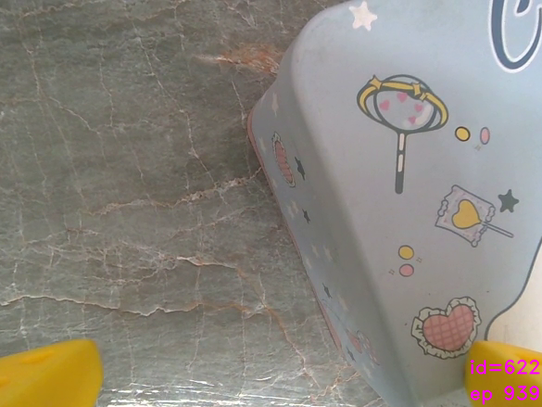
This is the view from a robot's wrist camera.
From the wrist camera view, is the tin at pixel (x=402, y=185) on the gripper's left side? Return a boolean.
False
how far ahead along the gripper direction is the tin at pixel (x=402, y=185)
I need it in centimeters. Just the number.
1.0
